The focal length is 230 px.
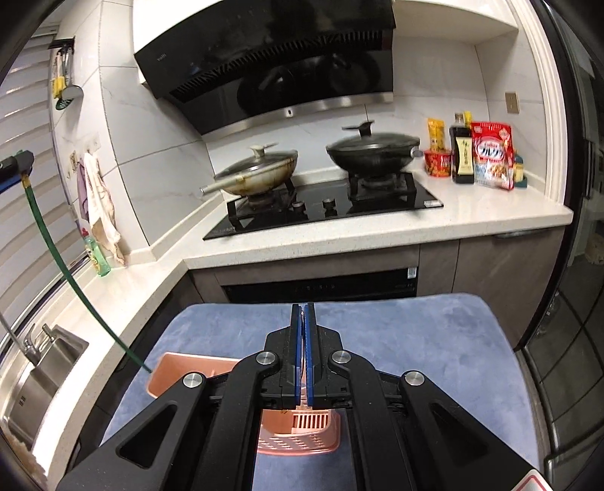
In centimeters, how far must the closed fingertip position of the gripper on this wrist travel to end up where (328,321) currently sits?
30.2

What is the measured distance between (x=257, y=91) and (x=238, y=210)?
49.9cm

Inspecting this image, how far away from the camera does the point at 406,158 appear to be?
61.2 centimetres

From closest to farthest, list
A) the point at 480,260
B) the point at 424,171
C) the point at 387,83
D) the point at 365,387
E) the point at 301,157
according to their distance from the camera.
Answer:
the point at 365,387 < the point at 480,260 < the point at 387,83 < the point at 424,171 < the point at 301,157

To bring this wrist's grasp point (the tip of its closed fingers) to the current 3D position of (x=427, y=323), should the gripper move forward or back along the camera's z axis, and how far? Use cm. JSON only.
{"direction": "forward", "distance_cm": 22.0}

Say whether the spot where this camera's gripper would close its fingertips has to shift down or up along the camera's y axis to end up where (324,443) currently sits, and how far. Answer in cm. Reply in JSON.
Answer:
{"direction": "down", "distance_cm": 17.5}

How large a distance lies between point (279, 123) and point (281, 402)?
1097mm

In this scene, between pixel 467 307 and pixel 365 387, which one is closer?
pixel 365 387

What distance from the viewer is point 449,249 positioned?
1.755 feet

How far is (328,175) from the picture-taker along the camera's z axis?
1.024m

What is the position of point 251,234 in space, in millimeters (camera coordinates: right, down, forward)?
(-155, -58, 685)

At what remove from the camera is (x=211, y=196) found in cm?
108.3

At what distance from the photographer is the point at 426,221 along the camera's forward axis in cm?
52.7

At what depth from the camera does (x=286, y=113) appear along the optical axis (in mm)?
869

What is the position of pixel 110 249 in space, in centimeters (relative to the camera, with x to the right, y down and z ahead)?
(-73.4, -1.7, 66.4)

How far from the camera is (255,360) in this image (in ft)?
0.248

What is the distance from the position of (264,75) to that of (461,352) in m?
1.019

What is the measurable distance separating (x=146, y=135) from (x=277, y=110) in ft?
1.780

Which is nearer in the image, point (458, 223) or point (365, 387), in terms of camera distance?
point (365, 387)

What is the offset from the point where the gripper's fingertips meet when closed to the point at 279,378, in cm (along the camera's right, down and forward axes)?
(-0.9, 0.6, -5.7)

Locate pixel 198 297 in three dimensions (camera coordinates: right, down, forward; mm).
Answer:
(-351, 144, 718)

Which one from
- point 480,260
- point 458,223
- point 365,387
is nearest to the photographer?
point 365,387

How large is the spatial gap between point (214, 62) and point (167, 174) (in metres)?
0.463

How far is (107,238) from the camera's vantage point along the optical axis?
62.7 centimetres

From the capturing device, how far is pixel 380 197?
0.704 metres

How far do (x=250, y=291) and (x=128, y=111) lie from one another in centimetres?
78.3

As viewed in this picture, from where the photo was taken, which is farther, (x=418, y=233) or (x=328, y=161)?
(x=328, y=161)
